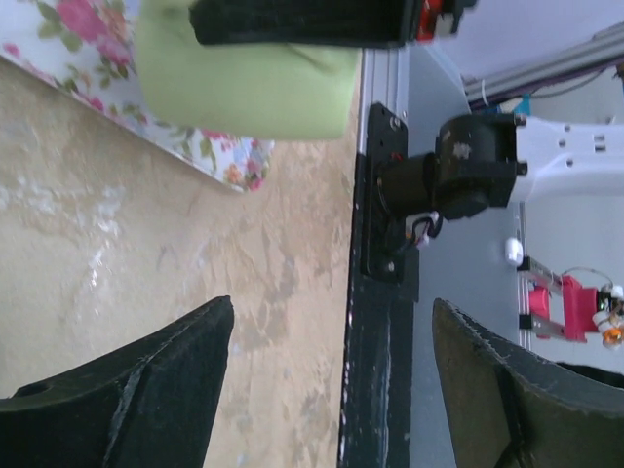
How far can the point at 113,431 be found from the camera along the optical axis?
3.00 inches

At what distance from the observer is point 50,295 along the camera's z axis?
0.227 m

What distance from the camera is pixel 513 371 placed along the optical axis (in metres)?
0.079

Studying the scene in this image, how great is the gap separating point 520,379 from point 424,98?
1.848ft

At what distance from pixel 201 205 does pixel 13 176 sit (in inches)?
4.15

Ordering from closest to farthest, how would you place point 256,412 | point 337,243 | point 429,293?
point 256,412 < point 337,243 < point 429,293

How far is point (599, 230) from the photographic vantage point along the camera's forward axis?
2.124m

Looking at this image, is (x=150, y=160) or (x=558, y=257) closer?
(x=150, y=160)

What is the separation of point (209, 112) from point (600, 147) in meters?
0.309

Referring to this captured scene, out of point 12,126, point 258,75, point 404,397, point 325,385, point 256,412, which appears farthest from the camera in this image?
point 404,397

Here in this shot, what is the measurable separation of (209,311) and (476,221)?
60.7cm

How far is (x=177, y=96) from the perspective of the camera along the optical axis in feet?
0.691

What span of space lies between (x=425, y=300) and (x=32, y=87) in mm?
423

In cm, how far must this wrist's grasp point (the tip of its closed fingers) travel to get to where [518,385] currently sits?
8.2

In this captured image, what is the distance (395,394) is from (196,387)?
0.360 meters

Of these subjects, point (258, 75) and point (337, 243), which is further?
point (337, 243)

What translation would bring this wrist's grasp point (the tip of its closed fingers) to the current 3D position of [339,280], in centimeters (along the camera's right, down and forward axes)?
(2.0, 1.9, 25.3)

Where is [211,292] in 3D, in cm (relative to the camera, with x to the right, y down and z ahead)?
(-6.8, 4.0, 29.6)

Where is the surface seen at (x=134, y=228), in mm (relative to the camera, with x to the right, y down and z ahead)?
(-106, -3, 263)

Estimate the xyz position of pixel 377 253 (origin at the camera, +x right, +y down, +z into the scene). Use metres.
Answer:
(0.070, 0.021, 0.434)

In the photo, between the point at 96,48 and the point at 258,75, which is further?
the point at 96,48

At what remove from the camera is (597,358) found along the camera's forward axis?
1.060 metres

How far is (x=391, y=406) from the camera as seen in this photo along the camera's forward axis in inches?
16.67

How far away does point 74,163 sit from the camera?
0.244 meters

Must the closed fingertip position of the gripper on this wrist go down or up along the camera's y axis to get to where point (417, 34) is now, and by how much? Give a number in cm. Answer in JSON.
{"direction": "up", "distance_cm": 10.4}

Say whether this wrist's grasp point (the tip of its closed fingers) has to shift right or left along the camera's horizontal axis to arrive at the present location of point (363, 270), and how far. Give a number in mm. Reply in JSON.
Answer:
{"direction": "right", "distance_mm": 45}

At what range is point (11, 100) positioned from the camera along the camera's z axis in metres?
0.227
